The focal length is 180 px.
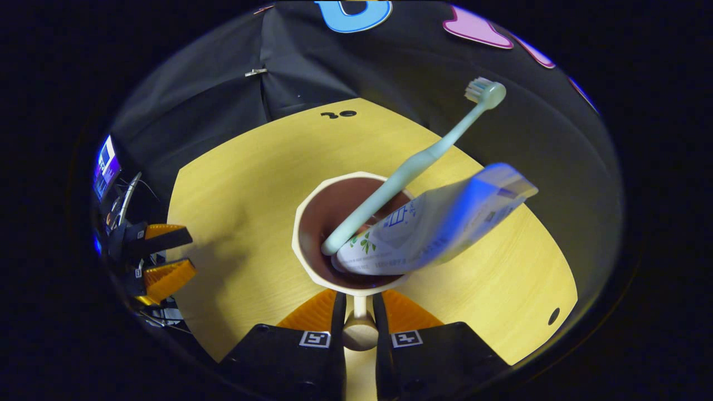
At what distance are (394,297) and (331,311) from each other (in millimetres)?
46

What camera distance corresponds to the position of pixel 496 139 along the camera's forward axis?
0.251 meters

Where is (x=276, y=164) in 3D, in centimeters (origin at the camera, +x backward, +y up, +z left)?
(-36.9, 10.5, 18.3)

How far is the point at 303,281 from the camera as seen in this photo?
21.1cm

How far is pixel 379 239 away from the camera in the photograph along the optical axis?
8.8cm

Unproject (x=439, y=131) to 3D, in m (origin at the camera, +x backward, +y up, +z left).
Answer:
(-0.393, 0.218, -0.211)

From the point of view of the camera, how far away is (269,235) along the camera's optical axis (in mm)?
256

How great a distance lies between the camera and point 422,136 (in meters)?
0.412

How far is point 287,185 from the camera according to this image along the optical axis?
323mm

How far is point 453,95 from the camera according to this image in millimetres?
259

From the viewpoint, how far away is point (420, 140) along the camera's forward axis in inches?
15.79

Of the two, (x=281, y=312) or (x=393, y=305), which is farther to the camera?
(x=281, y=312)

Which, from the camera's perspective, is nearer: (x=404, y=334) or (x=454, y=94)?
(x=404, y=334)

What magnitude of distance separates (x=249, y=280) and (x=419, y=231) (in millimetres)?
260

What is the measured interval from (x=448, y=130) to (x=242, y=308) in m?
0.571

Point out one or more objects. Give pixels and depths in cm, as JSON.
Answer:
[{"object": "beige faceted cup", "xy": [312, 262], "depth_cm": 9.6}, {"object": "pale green toothbrush", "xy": [412, 167], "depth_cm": 8.8}, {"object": "round wooden handle", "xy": [360, 328], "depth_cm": 7.5}, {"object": "yellow wood-grain tabletop", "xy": [234, 184], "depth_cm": 34.1}, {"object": "white toothpaste tube", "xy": [440, 225], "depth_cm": 4.8}]

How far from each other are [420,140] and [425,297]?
1.262ft

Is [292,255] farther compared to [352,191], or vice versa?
[292,255]
